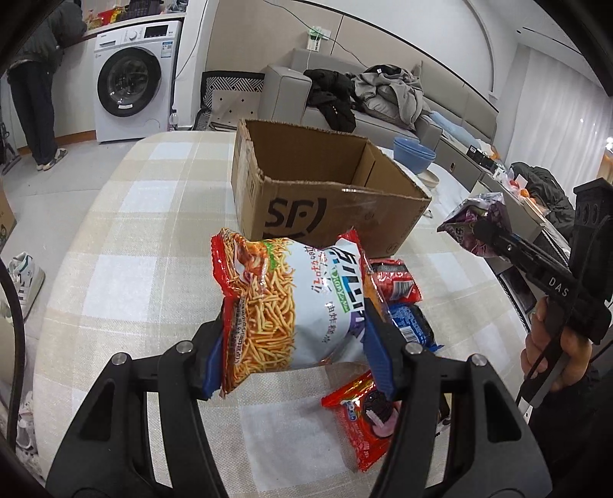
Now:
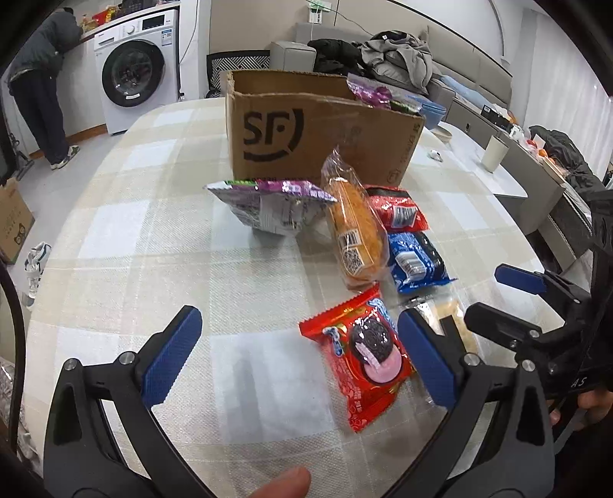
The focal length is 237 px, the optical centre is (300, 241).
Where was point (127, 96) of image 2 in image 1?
[119, 105]
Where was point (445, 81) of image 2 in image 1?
[434, 117]
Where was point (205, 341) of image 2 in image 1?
[234, 411]
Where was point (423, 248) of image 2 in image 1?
[418, 322]
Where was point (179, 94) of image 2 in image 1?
[171, 110]
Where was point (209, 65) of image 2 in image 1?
[204, 83]
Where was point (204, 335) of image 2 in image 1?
[232, 406]
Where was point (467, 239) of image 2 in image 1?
[452, 301]
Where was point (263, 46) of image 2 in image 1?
[258, 68]
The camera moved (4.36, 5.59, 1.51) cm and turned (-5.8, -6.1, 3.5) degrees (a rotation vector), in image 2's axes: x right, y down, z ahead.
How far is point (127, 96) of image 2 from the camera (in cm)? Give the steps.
Same point in image 1: (119, 105)
Lens distortion: too large to triangulate
Estimated depth ≈ 128.2 cm
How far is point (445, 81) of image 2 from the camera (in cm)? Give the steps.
Same point in image 1: (434, 117)
Lens distortion: too large to triangulate
Estimated depth ≈ 193.2 cm
